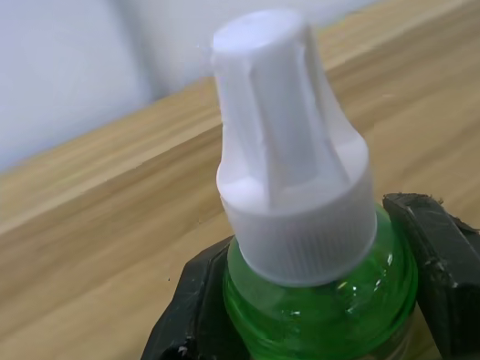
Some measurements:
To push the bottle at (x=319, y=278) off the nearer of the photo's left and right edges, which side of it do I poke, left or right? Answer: left
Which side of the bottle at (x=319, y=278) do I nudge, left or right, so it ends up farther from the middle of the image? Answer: left
